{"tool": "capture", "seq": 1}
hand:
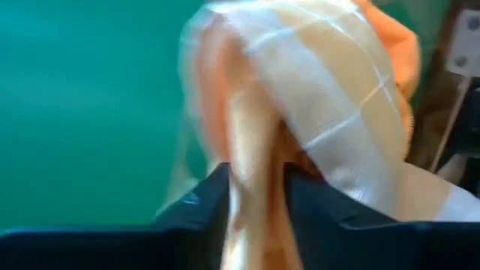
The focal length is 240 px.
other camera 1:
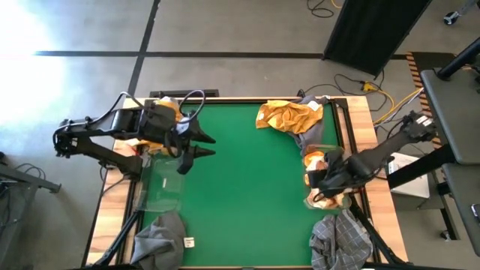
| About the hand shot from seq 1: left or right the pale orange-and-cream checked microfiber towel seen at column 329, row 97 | right |
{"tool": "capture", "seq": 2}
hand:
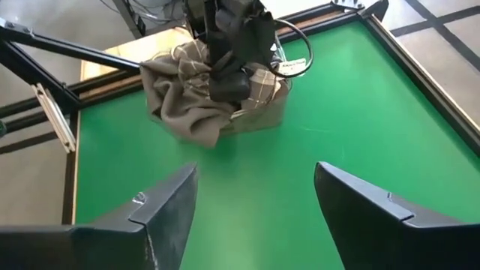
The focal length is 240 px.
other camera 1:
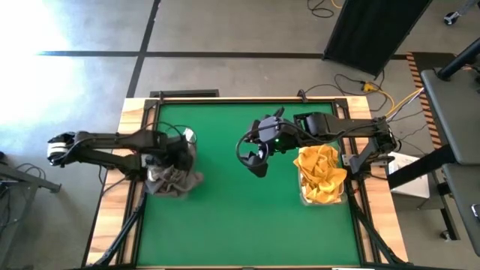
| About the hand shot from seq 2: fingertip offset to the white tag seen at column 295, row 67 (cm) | 7.7 to the right / 2.1 up / 30.3 forward |
